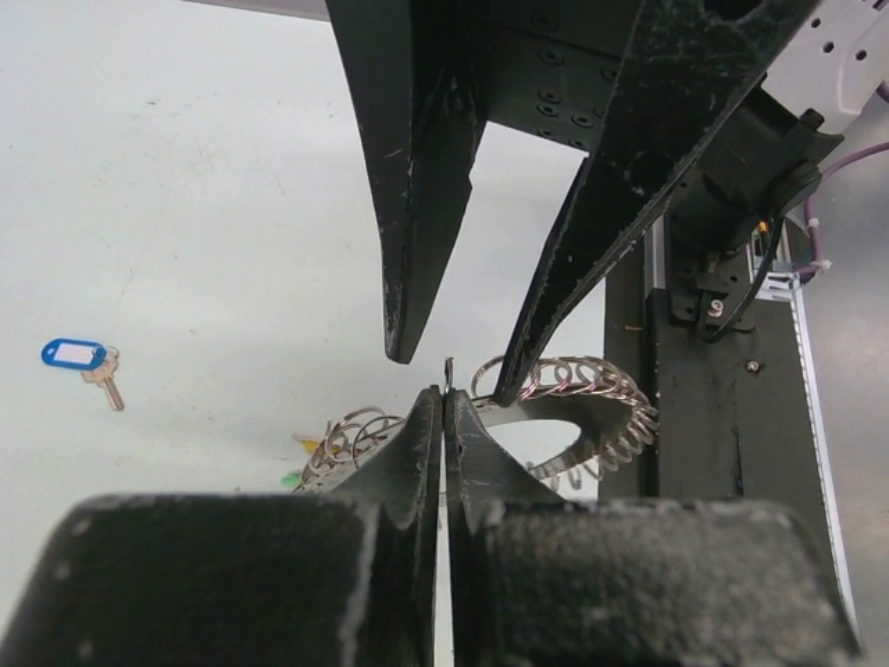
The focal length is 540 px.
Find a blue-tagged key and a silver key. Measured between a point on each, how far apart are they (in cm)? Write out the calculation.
Blue-tagged key: pixel (63, 353), depth ~ 41.0 cm
Silver key: pixel (100, 375), depth ~ 40.4 cm
Gap in the image plane ~ 3.7 cm
Depth gap = 41.0 - 40.4 = 0.6 cm
Total distance = sqrt(gap in the image plane**2 + depth gap**2) = sqrt(3.7**2 + 0.6**2) = 3.7 cm
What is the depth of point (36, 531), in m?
0.35
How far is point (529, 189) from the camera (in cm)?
51.5
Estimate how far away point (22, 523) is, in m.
0.35
